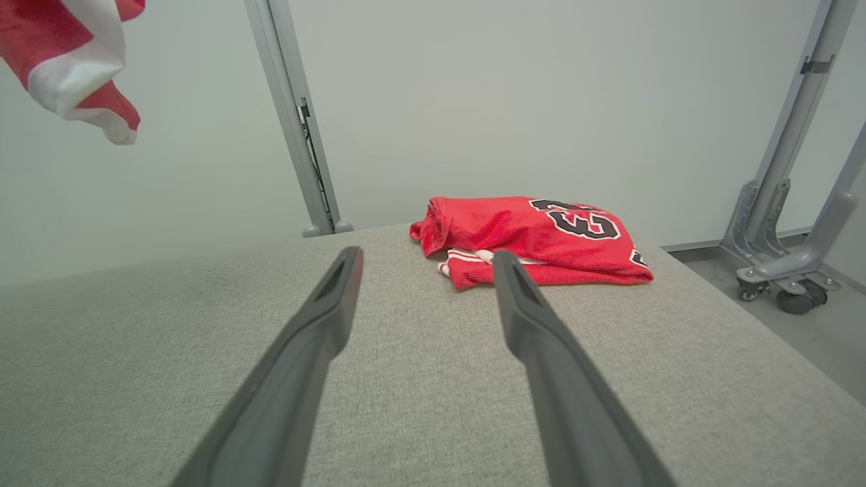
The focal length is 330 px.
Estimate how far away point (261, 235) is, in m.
0.717
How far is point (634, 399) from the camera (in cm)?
20.5
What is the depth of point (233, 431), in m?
0.053
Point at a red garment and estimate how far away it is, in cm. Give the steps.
Pixel: (566, 237)
Edge pixels: (421, 243), (632, 243)
Apparent size = 632 - 421 = 211 px
Actual size ≈ 21.4 cm
Distance = focal length × actual size / apparent size = 330 × 21.4 / 211 = 33.5 cm
